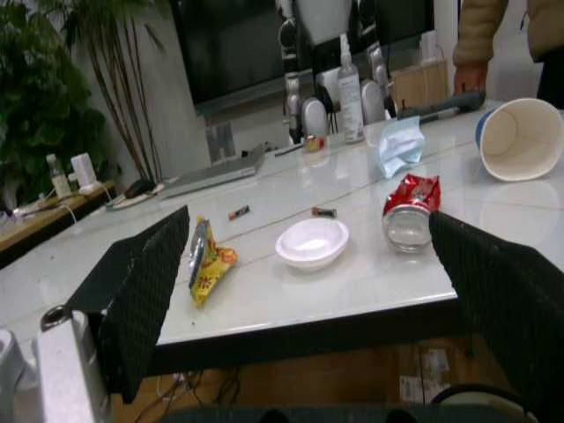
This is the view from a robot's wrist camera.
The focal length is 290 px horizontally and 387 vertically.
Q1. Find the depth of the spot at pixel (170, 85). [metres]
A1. 2.55 m

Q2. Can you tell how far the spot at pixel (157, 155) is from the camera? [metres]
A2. 2.57 m

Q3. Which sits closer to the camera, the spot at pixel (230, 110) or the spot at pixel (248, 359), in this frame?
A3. The spot at pixel (248, 359)

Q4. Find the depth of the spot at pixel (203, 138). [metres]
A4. 2.64 m

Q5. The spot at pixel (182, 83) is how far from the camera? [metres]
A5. 2.53 m

